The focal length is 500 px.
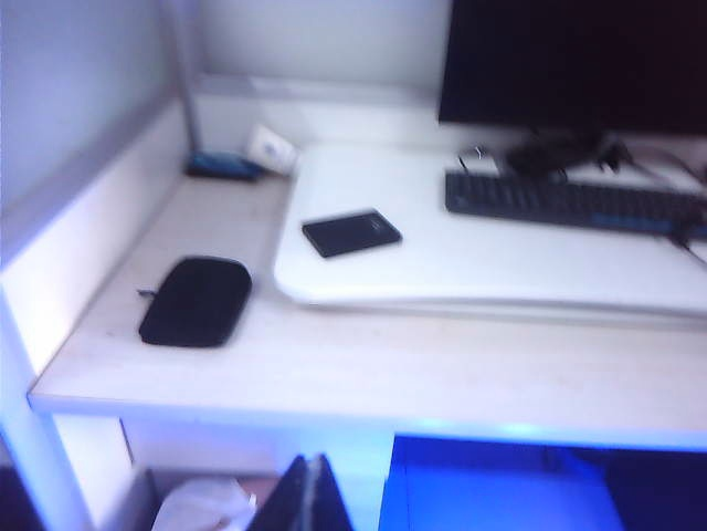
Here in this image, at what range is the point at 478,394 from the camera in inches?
21.83

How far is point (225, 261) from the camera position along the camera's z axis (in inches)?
26.40

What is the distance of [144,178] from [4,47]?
0.317 metres

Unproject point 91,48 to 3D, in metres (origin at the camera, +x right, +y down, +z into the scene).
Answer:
(-0.336, -0.270, 0.623)

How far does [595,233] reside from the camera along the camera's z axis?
2.439 feet

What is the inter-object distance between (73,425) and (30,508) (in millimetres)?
96

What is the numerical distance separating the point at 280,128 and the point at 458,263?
497mm

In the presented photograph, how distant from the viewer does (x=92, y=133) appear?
639 mm

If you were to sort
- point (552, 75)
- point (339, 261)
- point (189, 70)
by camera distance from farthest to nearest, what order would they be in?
point (189, 70) → point (552, 75) → point (339, 261)

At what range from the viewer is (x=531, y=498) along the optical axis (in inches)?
50.05

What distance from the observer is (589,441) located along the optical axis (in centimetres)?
53.3

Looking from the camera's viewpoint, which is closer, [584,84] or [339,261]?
[339,261]

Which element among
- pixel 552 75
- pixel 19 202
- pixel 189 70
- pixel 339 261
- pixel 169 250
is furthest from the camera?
pixel 189 70

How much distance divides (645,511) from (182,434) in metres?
1.105

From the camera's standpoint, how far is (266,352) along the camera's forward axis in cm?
58.2

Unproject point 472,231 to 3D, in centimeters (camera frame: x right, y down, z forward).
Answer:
(15.9, -5.1, 72.8)

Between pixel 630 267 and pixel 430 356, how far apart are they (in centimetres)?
30.8

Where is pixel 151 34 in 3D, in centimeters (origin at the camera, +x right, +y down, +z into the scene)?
(-33.7, -37.1, 80.6)

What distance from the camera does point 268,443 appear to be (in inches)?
29.76

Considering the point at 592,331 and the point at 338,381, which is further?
the point at 592,331

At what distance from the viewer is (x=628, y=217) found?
0.746m

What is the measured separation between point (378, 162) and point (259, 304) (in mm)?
392

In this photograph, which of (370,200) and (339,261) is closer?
(339,261)
